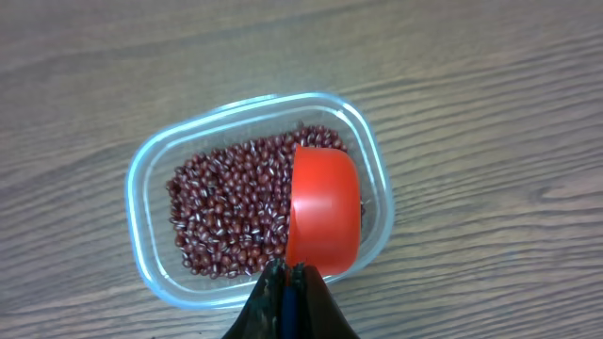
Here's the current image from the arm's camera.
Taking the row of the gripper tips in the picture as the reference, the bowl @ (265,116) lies above it.
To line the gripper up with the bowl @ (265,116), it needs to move 0.023 meters to the left.
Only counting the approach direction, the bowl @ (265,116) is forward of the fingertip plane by 0.123 meters.
